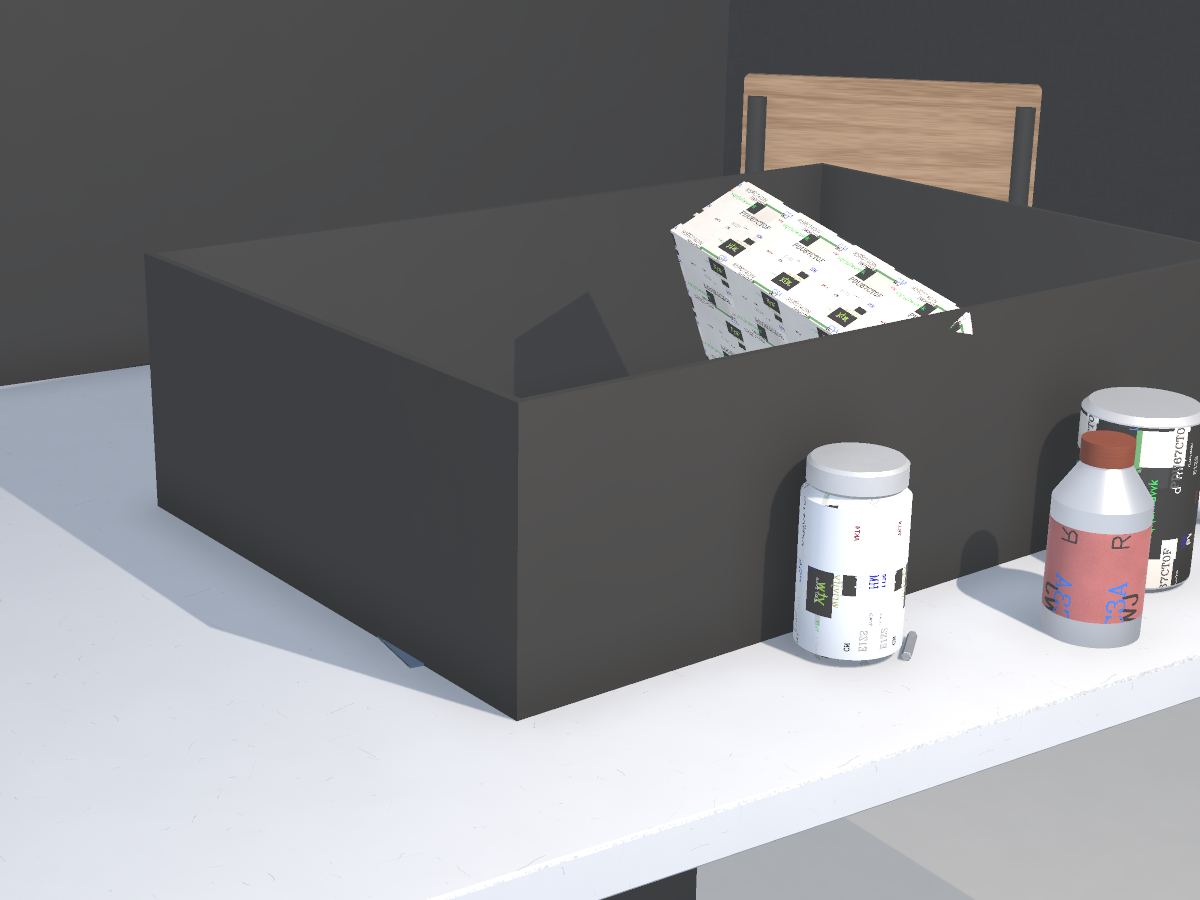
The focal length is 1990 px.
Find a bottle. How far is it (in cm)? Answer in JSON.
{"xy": [1098, 547], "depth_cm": 110.1}
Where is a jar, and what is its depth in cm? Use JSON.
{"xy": [852, 553], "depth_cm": 106.4}
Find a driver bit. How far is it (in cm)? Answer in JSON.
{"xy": [909, 646], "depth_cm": 110.4}
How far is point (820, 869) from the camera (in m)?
2.405
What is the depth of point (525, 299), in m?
1.456
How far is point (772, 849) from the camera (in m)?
2.449
